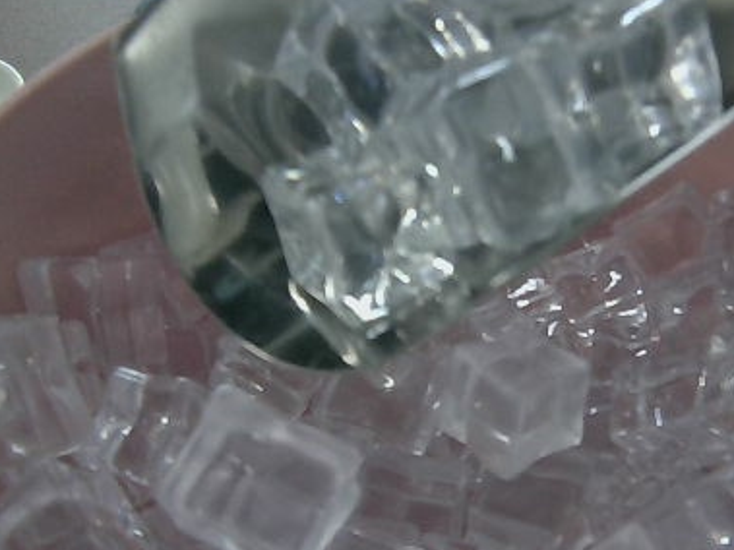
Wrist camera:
Measured from the camera, the spot at [550, 322] is 202 millimeters away.
Judging by eye, the spot at [475, 380] is 184 millimeters from the camera.
The z-distance from the camera to the spot at [95, 481] is 159 millimeters.
The depth of the spot at [113, 277] is 196 millimeters.
Looking through the camera, the spot at [101, 467] is about 161 millimeters away.
The z-distance from the camera to the spot at [394, 258] is 135 millimeters.
The spot at [611, 547] is at a depth of 153 millimeters.
The distance separating the spot at [95, 481] and the spot at [113, 277] is roughly 51 millimeters.
